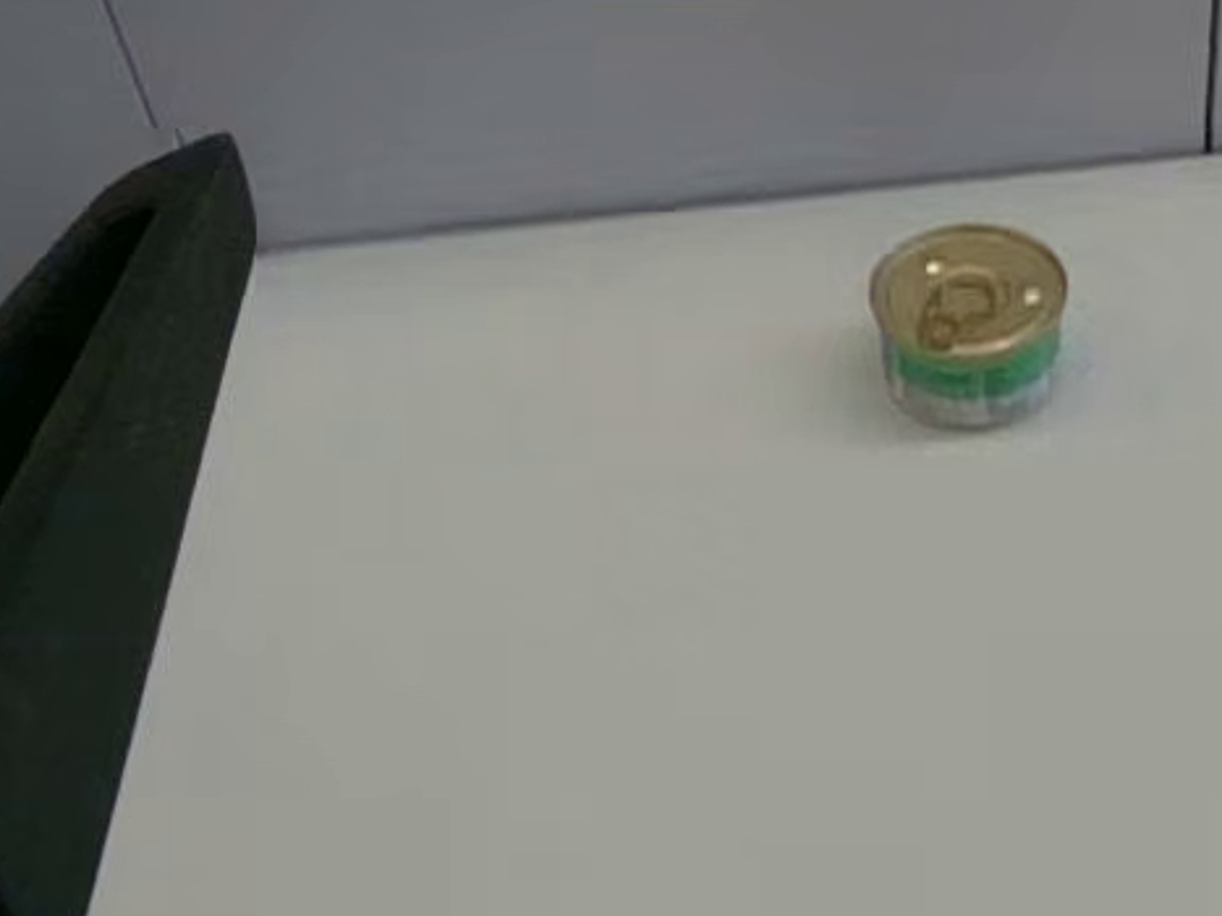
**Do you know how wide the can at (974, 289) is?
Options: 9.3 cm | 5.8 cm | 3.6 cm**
5.8 cm

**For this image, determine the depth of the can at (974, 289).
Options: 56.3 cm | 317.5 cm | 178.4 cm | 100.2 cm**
56.3 cm

